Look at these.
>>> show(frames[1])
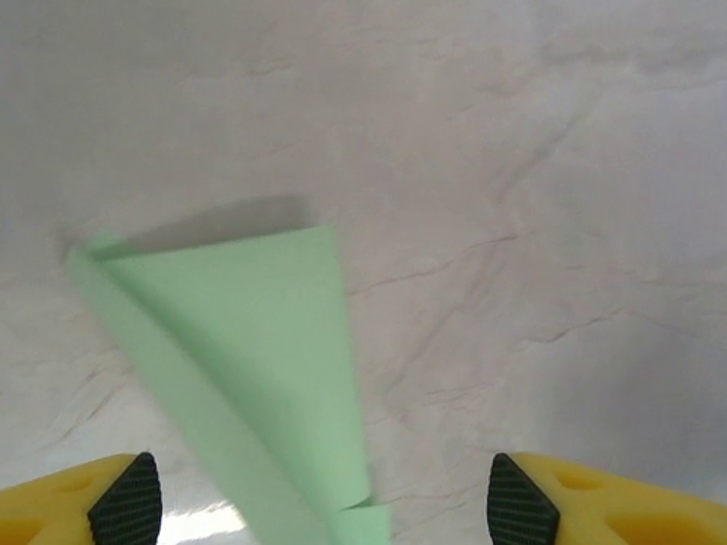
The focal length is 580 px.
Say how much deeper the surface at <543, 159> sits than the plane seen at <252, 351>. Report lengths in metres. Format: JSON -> {"value_m": 0.064}
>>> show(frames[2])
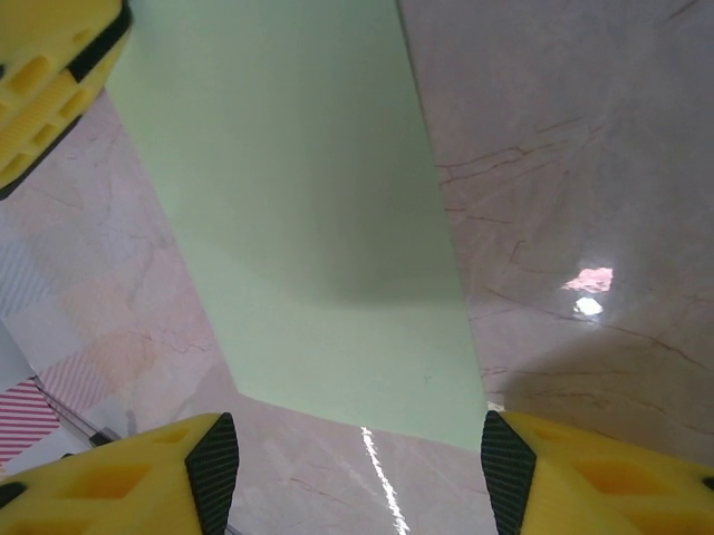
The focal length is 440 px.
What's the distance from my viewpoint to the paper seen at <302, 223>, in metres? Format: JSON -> {"value_m": 0.107}
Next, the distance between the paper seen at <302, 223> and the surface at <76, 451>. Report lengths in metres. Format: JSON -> {"value_m": 0.709}
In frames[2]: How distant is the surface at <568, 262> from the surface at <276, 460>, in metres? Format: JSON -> {"value_m": 0.159}
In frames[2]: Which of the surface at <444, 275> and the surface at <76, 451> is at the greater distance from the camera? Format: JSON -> {"value": "surface at <76, 451>"}
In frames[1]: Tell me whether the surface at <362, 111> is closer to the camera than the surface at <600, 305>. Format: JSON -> {"value": true}
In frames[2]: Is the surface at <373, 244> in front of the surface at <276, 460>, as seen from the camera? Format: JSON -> {"value": true}
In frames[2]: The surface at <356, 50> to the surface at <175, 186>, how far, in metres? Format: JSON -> {"value_m": 0.081}
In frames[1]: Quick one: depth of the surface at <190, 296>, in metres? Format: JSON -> {"value_m": 0.182}
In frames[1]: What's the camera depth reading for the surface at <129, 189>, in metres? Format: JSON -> {"value_m": 0.170}
